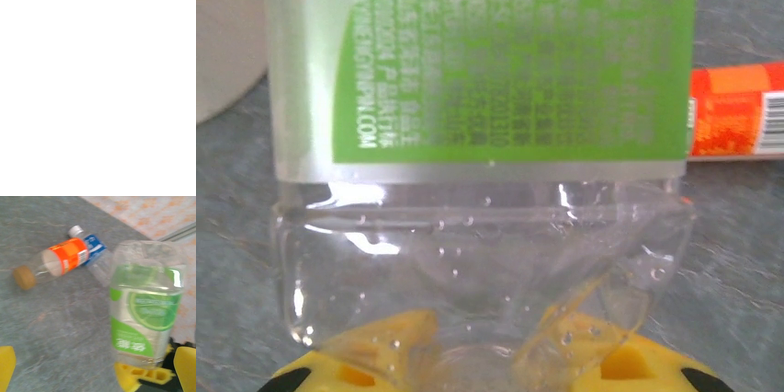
**Question:** How far away along the pointing direction is the green-labelled bottle located at (x=147, y=315) from the gripper fingertips? (in inches) Digits only.
**Answer:** 1.5

**Question:** whats the distance gripper tips -> the orange-labelled bottle located at (x=62, y=259)
(in inches) Digits only.
**Answer:** 9.1

**Question:** Are you pointing at the green-labelled bottle located at (x=147, y=315) closely enough that the miss is under 0.8 inches? Write 1 for yes and 0 for no.
**Answer:** 0

